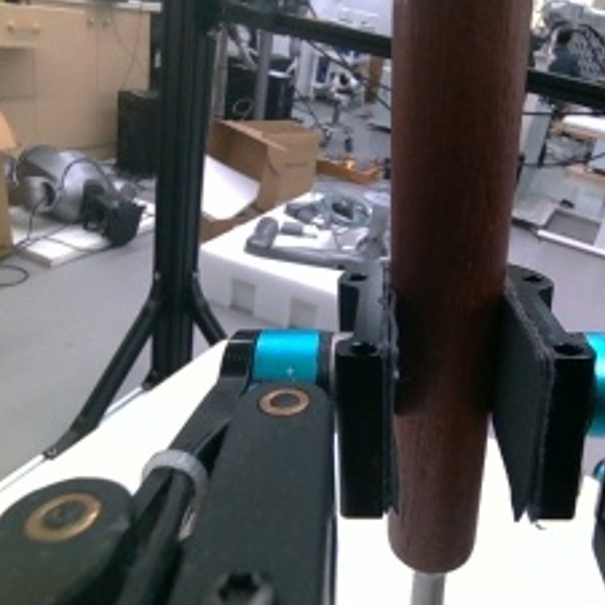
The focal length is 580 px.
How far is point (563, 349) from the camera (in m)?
0.078
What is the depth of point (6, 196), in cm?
197.0
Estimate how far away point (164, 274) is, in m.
1.420
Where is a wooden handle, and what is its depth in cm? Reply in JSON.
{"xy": [464, 4], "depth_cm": 7.8}
